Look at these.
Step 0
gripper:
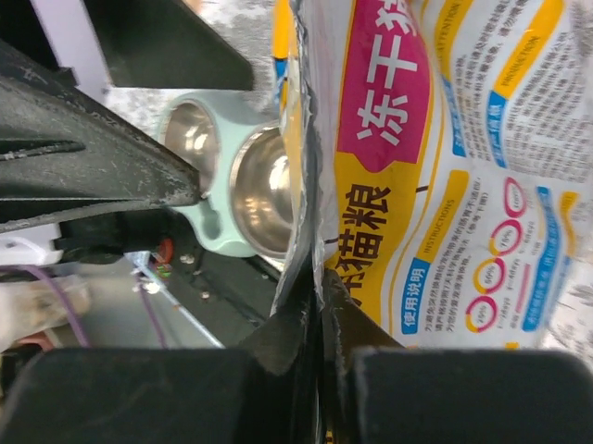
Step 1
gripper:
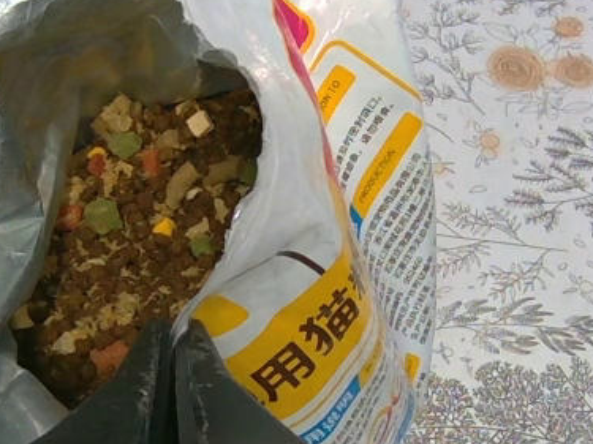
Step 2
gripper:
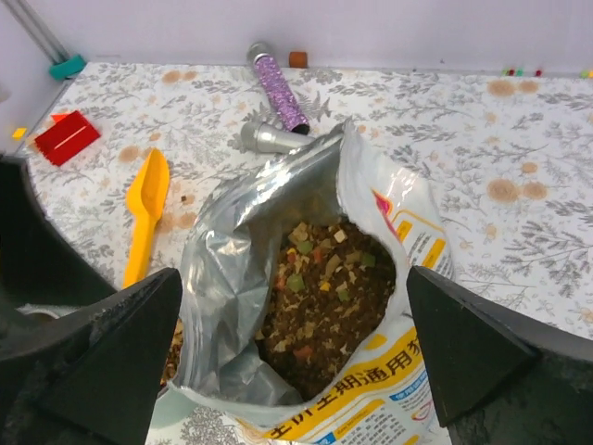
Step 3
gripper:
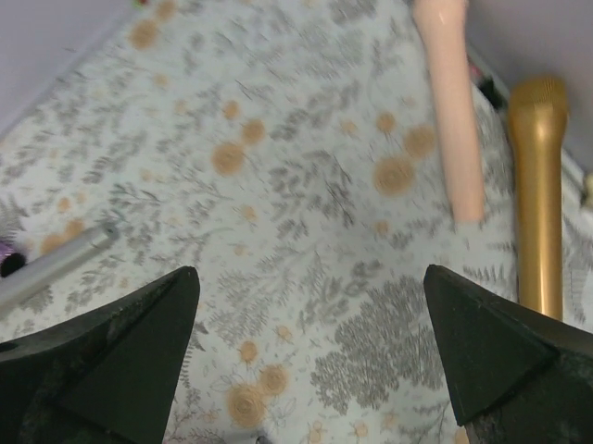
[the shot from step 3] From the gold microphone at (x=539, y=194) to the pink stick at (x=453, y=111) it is 101 millimeters.
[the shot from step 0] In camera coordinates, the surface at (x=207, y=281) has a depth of 534 millimeters.
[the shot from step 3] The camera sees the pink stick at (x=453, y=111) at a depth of 351 millimeters.
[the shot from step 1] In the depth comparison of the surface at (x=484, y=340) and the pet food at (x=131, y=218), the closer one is the pet food at (x=131, y=218).
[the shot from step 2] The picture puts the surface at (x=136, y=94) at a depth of 803 millimeters.
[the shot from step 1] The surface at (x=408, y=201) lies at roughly 235 millimeters from the camera.
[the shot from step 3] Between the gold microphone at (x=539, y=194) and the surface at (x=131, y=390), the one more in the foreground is the surface at (x=131, y=390).
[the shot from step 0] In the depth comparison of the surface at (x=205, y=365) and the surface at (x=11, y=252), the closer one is the surface at (x=205, y=365).
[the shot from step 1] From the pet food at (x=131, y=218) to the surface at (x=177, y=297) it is 49 millimeters.
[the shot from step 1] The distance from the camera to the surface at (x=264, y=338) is 157 millimeters.
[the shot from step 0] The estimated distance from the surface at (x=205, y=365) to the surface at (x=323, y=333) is 57 millimeters.
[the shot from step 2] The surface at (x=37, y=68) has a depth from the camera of 886 millimeters.
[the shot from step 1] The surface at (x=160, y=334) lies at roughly 130 millimeters from the camera.
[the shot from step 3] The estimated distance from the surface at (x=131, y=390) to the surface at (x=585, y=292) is 369 millimeters.
